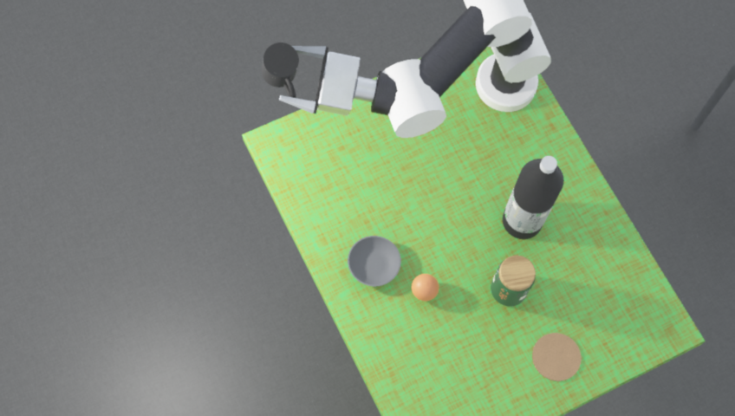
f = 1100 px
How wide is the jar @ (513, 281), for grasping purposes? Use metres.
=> Somewhere near 0.08 m.
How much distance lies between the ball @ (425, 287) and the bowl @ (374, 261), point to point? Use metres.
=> I'd say 0.14 m.
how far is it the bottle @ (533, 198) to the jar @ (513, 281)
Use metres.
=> That's roughly 0.18 m.
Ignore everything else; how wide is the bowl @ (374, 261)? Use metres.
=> I'd say 0.11 m.
